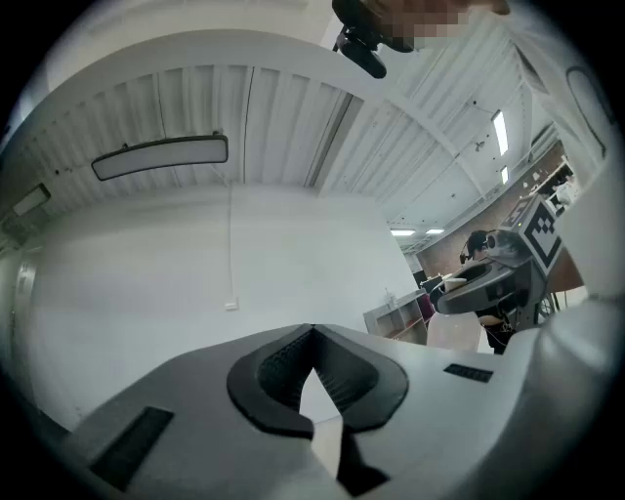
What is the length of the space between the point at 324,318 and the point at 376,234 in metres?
1.24

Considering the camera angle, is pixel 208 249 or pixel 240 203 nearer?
pixel 208 249

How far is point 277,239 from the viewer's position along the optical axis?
1300mm

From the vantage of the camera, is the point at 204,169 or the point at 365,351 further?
the point at 204,169

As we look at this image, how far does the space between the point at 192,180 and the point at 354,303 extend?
2086mm

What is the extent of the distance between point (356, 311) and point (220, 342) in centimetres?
108.7

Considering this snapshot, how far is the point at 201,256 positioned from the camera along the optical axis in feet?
3.29

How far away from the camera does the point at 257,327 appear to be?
0.91 m

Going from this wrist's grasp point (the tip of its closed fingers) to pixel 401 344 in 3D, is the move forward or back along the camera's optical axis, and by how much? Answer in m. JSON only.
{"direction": "back", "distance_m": 0.043}

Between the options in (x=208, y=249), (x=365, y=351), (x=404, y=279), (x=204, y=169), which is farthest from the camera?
(x=404, y=279)

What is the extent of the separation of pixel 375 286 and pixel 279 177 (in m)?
1.60

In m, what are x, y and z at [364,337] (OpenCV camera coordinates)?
(0.033, 0.056, 0.084)

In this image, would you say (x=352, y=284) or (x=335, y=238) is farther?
(x=335, y=238)

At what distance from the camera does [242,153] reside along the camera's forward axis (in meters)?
1.21

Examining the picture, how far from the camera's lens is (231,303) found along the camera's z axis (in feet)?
2.99

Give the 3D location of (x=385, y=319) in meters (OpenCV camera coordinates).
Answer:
(0.692, 0.675, 1.257)

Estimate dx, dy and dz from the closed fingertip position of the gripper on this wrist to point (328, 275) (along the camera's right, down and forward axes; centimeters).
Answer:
(12.9, 17.9, 117.8)

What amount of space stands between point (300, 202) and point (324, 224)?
0.38 m

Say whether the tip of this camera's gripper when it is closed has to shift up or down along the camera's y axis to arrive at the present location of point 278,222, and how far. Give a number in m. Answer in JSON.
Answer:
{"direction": "up", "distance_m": 0.322}

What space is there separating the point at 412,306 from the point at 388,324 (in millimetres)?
451

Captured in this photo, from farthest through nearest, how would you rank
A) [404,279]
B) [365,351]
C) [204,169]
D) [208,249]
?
[404,279]
[204,169]
[208,249]
[365,351]

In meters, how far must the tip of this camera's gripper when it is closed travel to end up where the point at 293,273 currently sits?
1.11

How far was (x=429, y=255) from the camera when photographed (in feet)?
15.67

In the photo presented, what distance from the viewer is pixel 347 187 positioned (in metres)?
1.96

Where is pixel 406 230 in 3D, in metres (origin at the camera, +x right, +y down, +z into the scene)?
(2.425, -0.489, 3.436)

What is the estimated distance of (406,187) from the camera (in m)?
2.15

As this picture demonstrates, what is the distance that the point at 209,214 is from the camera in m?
1.19
